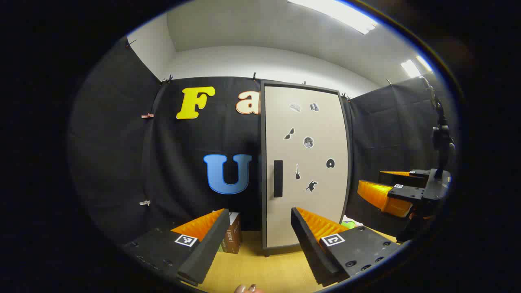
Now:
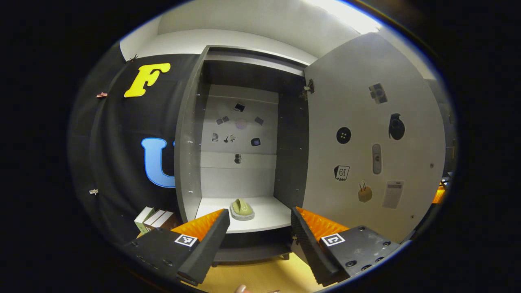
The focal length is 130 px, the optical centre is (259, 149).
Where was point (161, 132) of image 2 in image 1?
[222, 150]
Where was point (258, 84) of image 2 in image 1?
hidden
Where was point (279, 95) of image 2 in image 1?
hidden
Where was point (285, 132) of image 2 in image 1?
hidden
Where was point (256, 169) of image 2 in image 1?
hidden
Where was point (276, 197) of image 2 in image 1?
hidden
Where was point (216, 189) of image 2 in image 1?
hidden
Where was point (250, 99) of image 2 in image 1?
hidden
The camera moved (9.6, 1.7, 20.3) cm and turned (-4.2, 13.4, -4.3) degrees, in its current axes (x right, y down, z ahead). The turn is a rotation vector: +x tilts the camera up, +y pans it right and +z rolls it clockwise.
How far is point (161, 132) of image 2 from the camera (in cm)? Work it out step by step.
In image 1: (222, 150)
Lens distortion: too large to triangulate
Estimated depth ~ 55.5 cm
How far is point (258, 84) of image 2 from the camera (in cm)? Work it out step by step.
In image 1: hidden, so can't triangulate
Estimated depth ~ 54.6 cm
